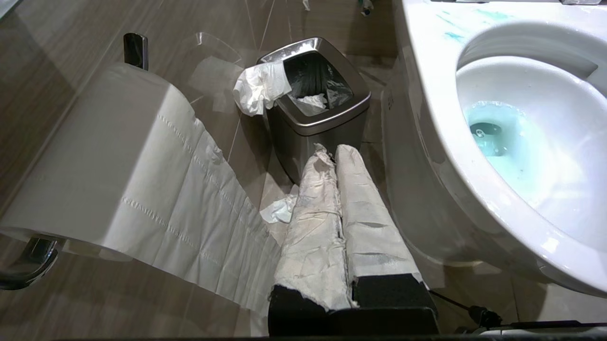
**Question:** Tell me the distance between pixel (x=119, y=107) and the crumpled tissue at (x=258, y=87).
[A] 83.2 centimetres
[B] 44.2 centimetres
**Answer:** [B]

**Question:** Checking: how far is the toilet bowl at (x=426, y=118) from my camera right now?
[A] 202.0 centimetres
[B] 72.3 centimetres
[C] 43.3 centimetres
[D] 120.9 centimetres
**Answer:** [C]

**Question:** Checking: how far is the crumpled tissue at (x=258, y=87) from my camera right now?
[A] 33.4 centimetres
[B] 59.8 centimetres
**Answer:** [B]

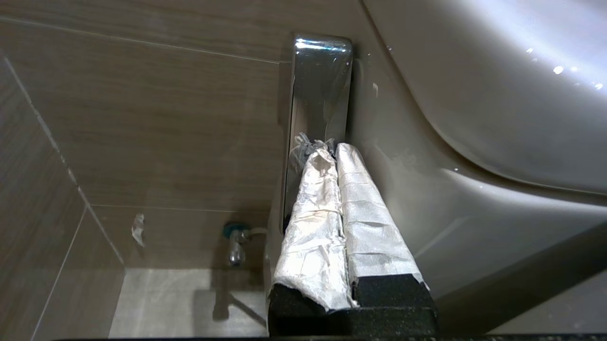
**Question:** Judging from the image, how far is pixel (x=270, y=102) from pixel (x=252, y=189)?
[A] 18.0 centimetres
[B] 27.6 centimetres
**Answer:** [A]

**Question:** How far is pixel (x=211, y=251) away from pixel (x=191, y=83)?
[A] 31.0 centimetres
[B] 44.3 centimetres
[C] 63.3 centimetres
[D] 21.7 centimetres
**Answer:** [B]

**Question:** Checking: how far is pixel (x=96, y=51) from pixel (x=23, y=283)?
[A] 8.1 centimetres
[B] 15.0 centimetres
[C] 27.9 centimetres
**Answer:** [C]

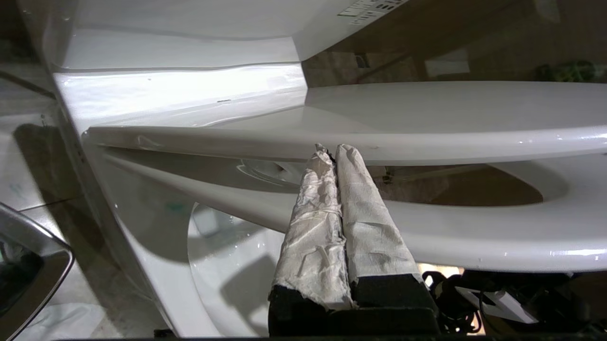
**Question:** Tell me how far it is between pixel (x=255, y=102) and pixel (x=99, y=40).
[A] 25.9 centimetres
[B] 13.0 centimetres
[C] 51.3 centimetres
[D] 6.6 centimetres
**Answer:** [A]

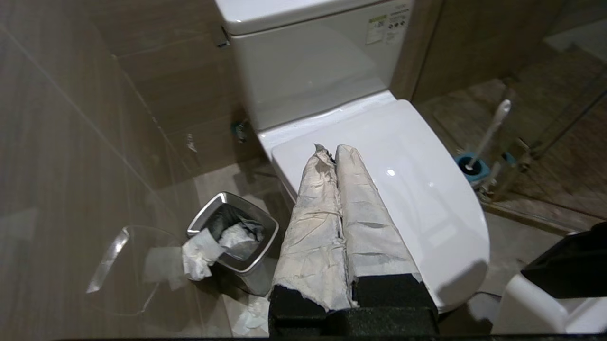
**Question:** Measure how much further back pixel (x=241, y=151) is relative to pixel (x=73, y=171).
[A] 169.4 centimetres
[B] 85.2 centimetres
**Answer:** [B]

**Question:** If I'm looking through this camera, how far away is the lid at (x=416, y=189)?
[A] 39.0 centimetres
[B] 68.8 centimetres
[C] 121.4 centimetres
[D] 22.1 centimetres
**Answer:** [B]

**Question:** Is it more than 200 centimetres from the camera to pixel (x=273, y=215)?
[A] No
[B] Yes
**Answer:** [A]

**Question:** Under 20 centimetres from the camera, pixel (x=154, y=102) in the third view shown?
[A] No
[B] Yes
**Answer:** [A]

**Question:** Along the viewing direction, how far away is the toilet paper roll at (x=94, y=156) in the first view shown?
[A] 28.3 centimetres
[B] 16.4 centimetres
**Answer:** [B]

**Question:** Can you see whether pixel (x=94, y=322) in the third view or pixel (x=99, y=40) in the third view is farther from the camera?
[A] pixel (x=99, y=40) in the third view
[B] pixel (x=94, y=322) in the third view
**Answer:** [B]

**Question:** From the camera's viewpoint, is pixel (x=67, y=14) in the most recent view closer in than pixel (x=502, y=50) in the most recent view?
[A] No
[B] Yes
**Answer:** [B]

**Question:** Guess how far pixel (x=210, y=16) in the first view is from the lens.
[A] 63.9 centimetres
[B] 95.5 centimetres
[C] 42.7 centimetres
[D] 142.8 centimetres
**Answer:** [C]

